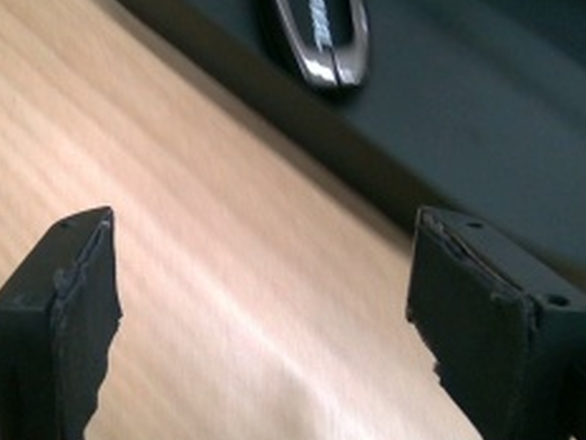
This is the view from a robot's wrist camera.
Prompt: How far away from the viewer does the key fob near x=320, y=1 sit?
Response: It's roughly 21.4cm from the lens.

Prompt: Judging from the image, how far is the tray near x=491, y=152 from the key fob near x=320, y=1?
Response: Best guess: 8.6cm.

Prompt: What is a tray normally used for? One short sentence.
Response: A tray is normally used for holding or carrying things.

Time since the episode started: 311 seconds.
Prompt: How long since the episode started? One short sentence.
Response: The episode started 311 seconds ago.

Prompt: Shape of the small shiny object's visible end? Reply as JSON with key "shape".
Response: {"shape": "rounded"}

Prompt: From the camera's point of view, is the tray near x=491, y=152 or point x=11, y=182 farther away?
Response: Probably the tray near x=491, y=152.

Prompt: How much distance separates the camera from point x=199, y=232?
Response: 17.9cm, roughly.

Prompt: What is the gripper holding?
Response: Nothing

